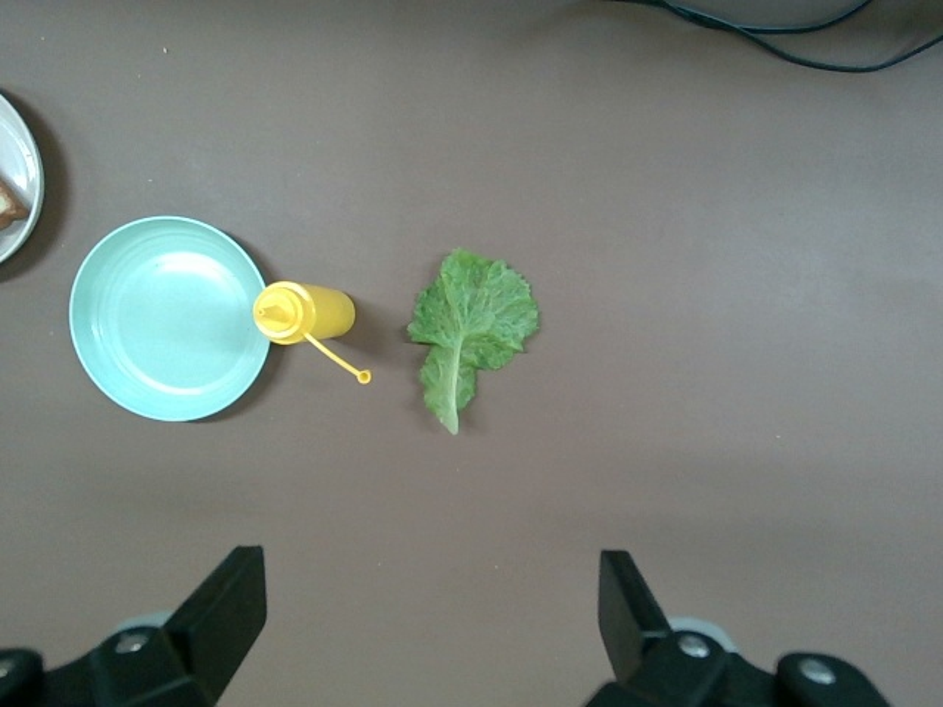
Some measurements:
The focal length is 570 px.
1. Sweeping across the image from its right edge, which of the lettuce leaf or the yellow squeeze bottle at (x=292, y=312) would the gripper draw level with first?
the lettuce leaf
2. If the lettuce leaf stays put and the yellow squeeze bottle at (x=292, y=312) is nudged so they touch, which way is the yellow squeeze bottle at (x=292, y=312) nudged, left or right, as the camera sees it?
right
